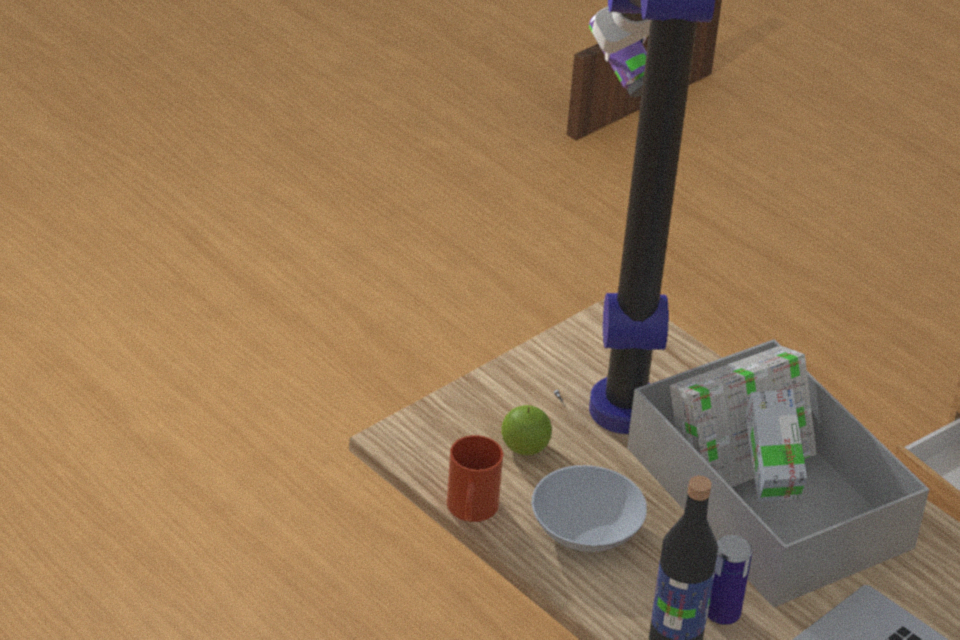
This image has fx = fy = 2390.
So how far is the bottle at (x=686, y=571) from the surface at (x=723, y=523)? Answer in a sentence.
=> A string stretched from the bottle at (x=686, y=571) to the surface at (x=723, y=523) would measure 0.27 m.
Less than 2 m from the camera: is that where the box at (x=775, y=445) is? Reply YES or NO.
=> NO
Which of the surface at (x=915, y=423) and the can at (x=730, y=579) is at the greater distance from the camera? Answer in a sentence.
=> Given the surface at (x=915, y=423) and the can at (x=730, y=579), the farther one from the lens is the surface at (x=915, y=423).
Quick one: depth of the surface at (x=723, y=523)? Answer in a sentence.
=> The distance from the camera to the surface at (x=723, y=523) is 3.48 m.
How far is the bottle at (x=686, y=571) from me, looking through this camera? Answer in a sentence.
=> Looking through the camera, the bottle at (x=686, y=571) is about 3.22 m away.
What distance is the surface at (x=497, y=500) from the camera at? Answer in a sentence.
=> The distance from the camera to the surface at (x=497, y=500) comes out to 3.52 m.
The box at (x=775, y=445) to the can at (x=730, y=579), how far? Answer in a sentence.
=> Taking depth into account, the box at (x=775, y=445) and the can at (x=730, y=579) are 0.23 m apart.
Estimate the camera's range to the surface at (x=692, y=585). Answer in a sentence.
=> From the viewpoint of this photo, the surface at (x=692, y=585) is 3.24 m away.
